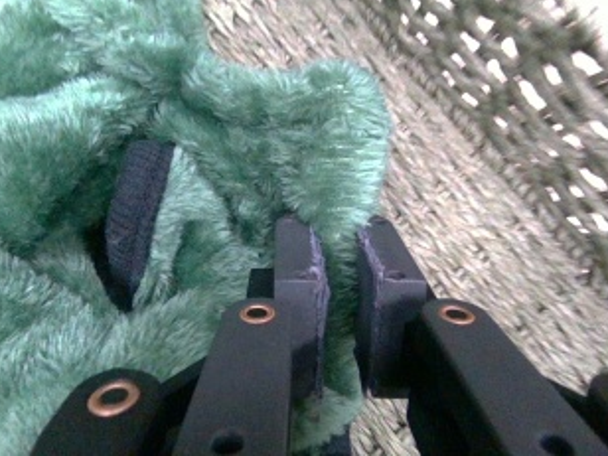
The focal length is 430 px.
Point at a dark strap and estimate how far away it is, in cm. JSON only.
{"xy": [137, 220], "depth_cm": 11.2}
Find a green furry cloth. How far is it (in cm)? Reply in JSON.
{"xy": [74, 308], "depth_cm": 9.9}
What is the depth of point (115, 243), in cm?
11.1
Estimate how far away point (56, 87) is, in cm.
11.5
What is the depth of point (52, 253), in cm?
10.8
